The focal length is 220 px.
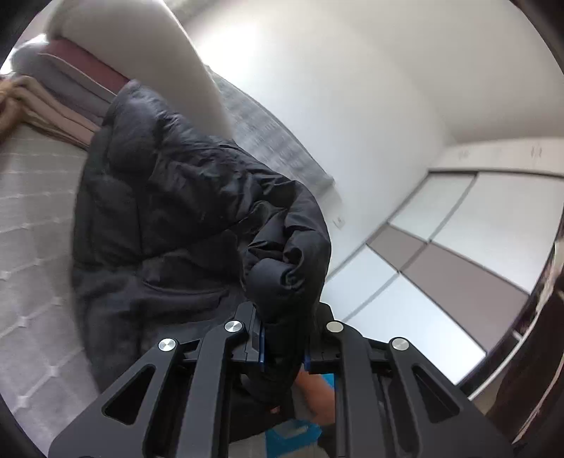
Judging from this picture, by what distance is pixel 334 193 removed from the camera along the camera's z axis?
2101 millimetres

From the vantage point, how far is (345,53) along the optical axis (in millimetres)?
1697

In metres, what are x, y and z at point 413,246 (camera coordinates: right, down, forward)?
(1.059, 0.132, 1.497)

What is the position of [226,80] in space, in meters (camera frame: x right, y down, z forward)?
(-0.559, -1.553, 1.816)

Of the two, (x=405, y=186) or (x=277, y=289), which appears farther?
(x=405, y=186)

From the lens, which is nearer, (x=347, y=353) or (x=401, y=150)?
(x=347, y=353)

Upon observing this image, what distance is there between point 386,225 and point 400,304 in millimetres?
1123

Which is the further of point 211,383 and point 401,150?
point 401,150

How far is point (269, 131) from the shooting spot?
1943 millimetres

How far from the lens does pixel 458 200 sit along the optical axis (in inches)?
52.57

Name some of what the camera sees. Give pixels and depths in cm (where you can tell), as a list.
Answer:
- pale quilted mattress [32, 226]
- black quilted puffer jacket [169, 197]
- sliding-door wardrobe [458, 254]: 101.3 cm

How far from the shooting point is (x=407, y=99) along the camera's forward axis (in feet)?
6.026

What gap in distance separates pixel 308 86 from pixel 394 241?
172.4 cm

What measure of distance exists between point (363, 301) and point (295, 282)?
66.41 inches

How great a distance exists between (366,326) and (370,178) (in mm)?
1463

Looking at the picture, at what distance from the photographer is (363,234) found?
2.196 meters

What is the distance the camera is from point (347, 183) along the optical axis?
6.827ft

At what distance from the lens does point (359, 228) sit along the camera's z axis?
218.0 centimetres
